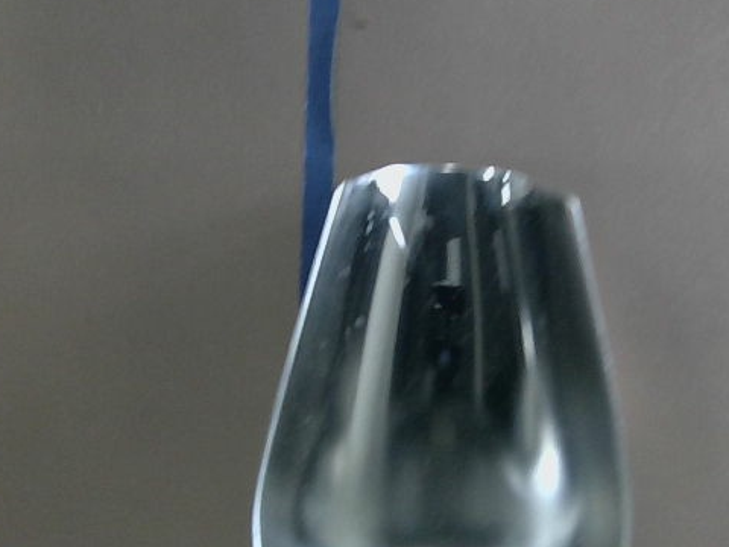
Operator: Next, the distance between the point at x=690, y=207 and the point at x=725, y=411. I need it in inches. Round it.
Robot: About 3 in.
Operator: Next, the distance between the point at x=506, y=60 and the point at x=697, y=432. I need it in inches. Round it.
Robot: About 5 in.
Operator: Next, the distance between the point at x=334, y=87 and the point at x=243, y=85. I need it in inches. Round it.
Robot: About 1 in.
Operator: Depth reading at the point at x=725, y=411 in inches? Round it.
Robot: Roughly 9 in from the viewpoint.
Operator: Depth to the point at x=330, y=111, please. I need it in inches. Round it.
Robot: Maybe 9 in.
Operator: At what distance from the camera does the point at x=506, y=60 appear in inches? Round it.
Robot: The depth is 9 in.
Operator: What is the depth value of the point at x=690, y=207 in inches? Round it.
Robot: Its depth is about 9 in.
